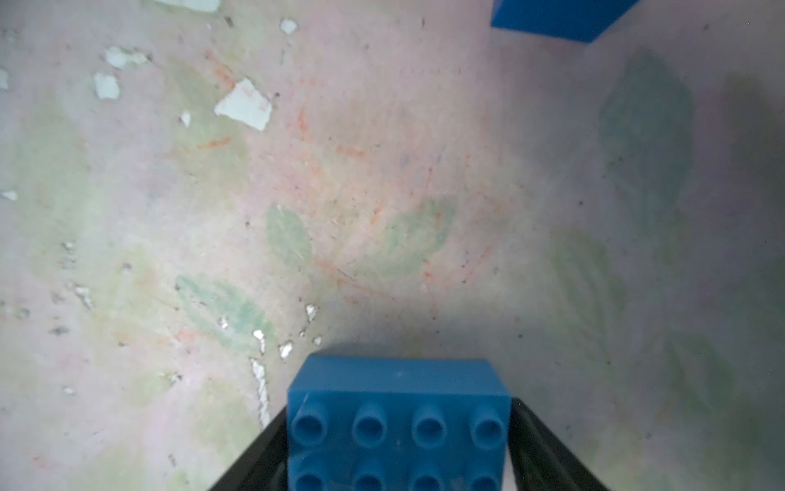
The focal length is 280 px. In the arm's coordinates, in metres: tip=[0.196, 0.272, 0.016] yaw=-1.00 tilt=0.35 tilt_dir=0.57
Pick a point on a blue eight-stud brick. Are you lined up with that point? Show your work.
Blue eight-stud brick: at (398, 407)
Spot straight below the gripper: (398, 411)
Offset right in the image: about 0.000 m
Offset up in the image: about 0.013 m
Image right, in the arm's axes = (cos(yaw), sin(yaw)) = (cos(-1.00), sin(-1.00)) = (0.540, -0.841)
Image up, in the arm's axes = (-sin(yaw), cos(yaw)) = (0.841, 0.540)
Move = offset right * image right + offset up * image up = 0.000 * (0.540, -0.841) + 0.013 * (0.841, 0.540) = (0.011, 0.007) m
Target = tip + move = (0.196, 0.272) + (0.011, 0.007) = (0.207, 0.279) m
Length of the move = sqrt(0.011^2 + 0.007^2) = 0.013 m
Lined up (within 0.02 m)? 0.013 < 0.02, so yes
